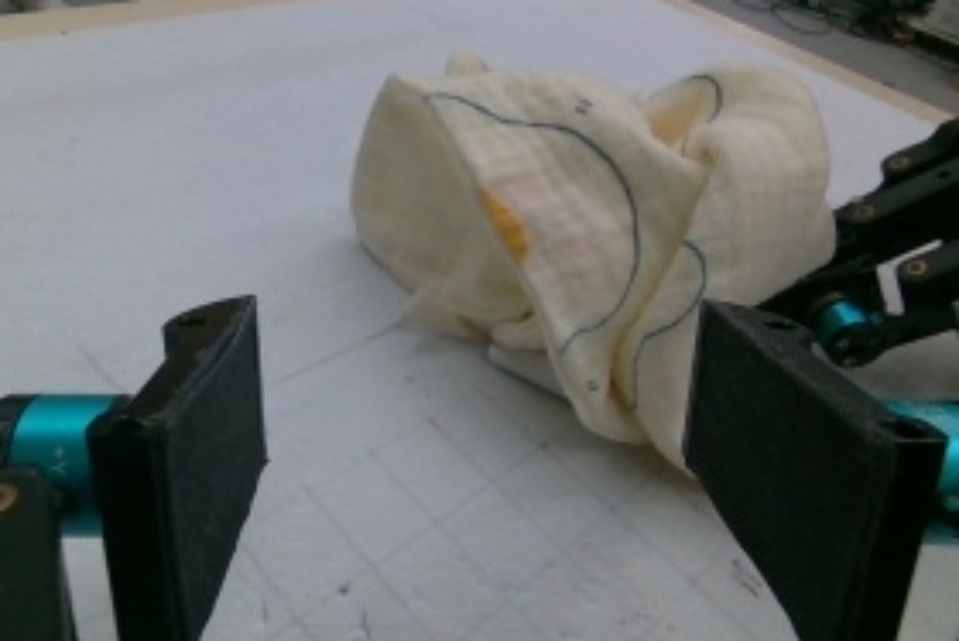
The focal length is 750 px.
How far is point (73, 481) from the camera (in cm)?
7.3
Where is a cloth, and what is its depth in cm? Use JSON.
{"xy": [573, 203], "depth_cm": 19.1}
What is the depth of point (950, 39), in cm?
280.7
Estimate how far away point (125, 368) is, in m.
0.195
